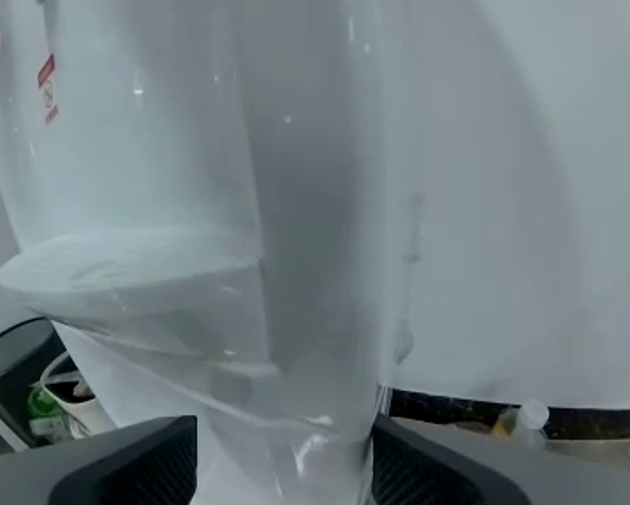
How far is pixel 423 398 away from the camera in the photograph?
0.384m

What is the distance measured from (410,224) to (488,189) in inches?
3.74

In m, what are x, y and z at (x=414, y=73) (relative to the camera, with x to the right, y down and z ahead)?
(0.107, -0.188, 0.251)

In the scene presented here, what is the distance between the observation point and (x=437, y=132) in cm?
27.0

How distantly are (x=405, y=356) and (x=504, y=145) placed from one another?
11.70 inches

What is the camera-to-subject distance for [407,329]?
1.160 feet

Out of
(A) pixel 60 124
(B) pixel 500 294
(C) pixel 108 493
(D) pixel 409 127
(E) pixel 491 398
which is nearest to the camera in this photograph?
(C) pixel 108 493

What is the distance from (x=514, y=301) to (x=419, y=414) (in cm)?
23.6

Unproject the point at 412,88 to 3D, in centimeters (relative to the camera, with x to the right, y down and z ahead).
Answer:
(10.5, -17.2, 25.7)

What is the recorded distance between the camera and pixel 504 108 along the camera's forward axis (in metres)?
0.240

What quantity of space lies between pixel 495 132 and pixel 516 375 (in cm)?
32.6

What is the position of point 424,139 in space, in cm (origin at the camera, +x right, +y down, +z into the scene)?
(12.0, -12.2, 27.5)

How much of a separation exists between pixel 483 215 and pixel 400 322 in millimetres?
170

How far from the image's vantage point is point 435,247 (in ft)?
1.019

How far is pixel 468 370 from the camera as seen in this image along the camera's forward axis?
346 millimetres

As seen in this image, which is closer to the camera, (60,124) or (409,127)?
(60,124)

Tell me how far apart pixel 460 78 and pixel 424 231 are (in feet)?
0.561

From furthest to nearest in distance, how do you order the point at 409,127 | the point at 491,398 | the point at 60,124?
1. the point at 491,398
2. the point at 409,127
3. the point at 60,124

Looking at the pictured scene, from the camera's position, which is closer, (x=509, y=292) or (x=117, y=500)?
(x=117, y=500)

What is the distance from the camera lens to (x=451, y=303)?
0.326 meters

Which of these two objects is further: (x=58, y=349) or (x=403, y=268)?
(x=58, y=349)

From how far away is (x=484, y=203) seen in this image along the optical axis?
0.278m

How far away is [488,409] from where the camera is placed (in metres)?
0.351
